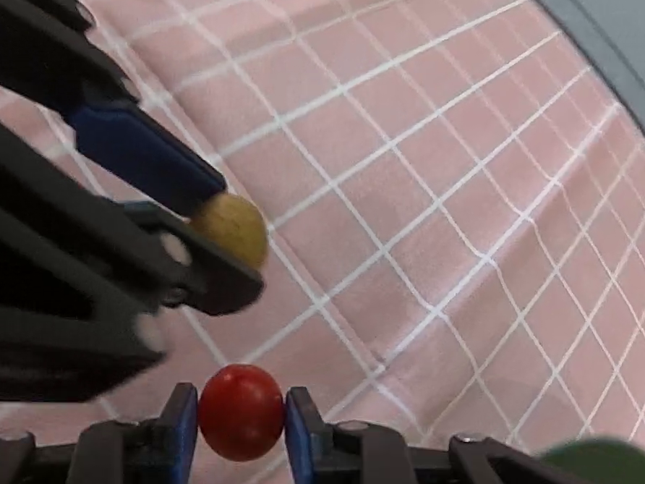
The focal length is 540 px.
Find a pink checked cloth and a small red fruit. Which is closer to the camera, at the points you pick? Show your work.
Pink checked cloth: at (490, 258), depth ≈ 25.4 cm
Small red fruit: at (241, 402), depth ≈ 14.8 cm
Comparison: 14.8 < 25.4
Closer: small red fruit
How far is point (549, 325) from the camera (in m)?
0.26
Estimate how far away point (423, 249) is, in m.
0.25
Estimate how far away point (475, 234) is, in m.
0.26
